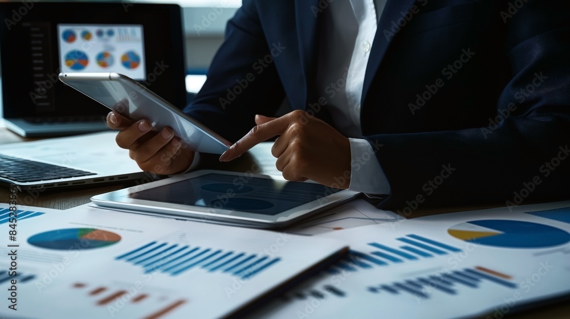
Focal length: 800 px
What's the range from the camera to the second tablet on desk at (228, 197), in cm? Depth: 85.7 cm.
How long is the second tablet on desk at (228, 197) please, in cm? close to 28.2 cm
